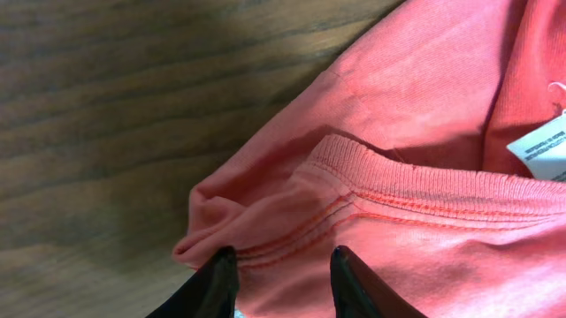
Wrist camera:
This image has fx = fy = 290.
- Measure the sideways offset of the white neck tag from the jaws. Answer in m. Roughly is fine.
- Right by 0.09 m.
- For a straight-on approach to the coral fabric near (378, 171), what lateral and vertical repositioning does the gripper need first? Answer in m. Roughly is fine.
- Right by 0.03 m; up by 0.02 m.
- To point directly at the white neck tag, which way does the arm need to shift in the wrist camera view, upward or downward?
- Up.
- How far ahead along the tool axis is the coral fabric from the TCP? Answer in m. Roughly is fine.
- 0.02 m.
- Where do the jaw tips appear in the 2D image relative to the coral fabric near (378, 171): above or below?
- Below.
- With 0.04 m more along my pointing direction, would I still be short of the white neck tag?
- No.
